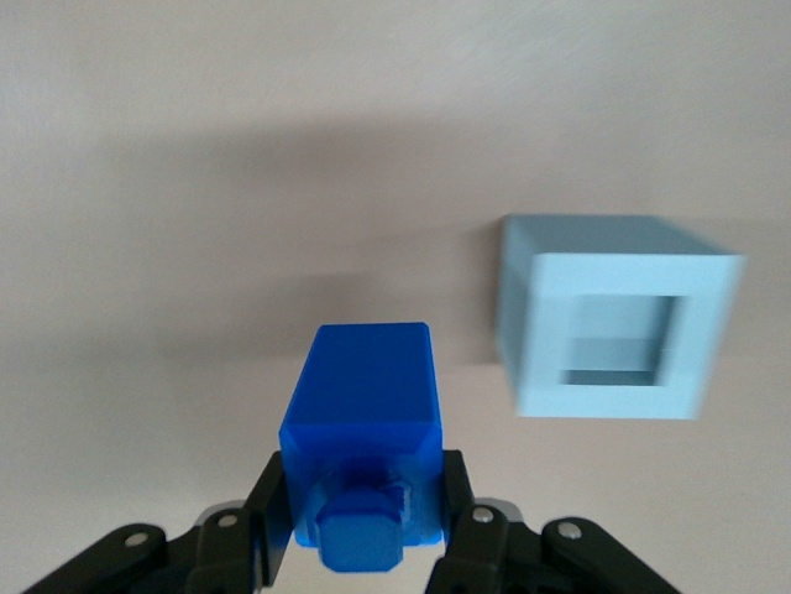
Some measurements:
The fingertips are 16.6 centimetres off the table.
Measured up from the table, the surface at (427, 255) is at 0.0 centimetres.
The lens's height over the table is 28.9 centimetres.
